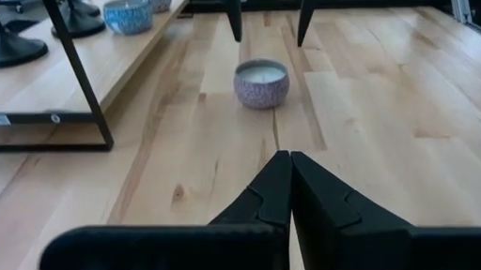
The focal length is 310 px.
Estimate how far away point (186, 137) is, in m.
0.298
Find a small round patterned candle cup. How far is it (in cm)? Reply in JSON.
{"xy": [261, 81], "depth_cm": 34.5}
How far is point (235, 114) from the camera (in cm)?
32.9
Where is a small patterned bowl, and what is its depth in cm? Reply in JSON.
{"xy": [127, 12], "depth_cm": 39.1}
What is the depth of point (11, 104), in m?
0.270
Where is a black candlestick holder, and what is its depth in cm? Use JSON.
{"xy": [12, 51], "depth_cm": 33.9}
